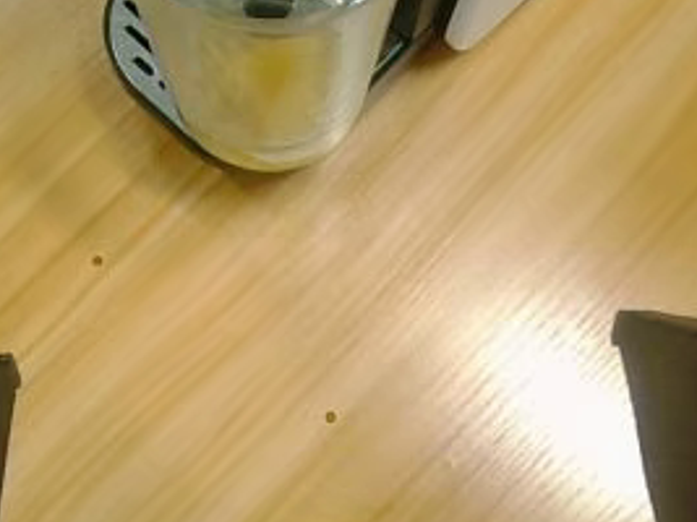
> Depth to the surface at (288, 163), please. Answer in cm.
26.9
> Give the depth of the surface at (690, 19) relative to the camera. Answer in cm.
32.8
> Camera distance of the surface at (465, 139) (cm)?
30.2
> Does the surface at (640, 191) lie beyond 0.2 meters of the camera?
Yes.
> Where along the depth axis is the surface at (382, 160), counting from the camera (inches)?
11.7
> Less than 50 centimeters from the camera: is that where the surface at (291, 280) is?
Yes.
